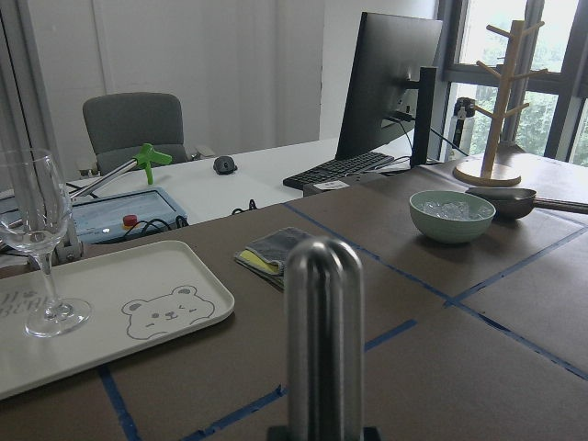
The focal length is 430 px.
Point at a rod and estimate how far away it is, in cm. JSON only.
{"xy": [323, 340], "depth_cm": 10.6}
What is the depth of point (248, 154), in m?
1.553
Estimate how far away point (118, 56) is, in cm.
236.2
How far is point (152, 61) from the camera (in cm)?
247.0
